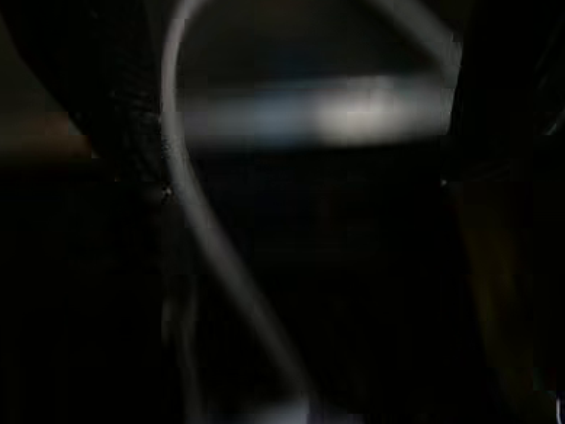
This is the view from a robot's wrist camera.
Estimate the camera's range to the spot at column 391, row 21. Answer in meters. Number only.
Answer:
0.462
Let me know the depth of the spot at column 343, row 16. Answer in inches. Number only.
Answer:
18.5
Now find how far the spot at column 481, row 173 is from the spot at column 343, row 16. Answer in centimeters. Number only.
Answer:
39.5
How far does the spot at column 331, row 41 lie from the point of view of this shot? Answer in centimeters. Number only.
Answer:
46.5
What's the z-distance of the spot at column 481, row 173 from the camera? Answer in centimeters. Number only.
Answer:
10.3
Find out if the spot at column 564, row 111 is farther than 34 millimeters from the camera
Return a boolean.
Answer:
True
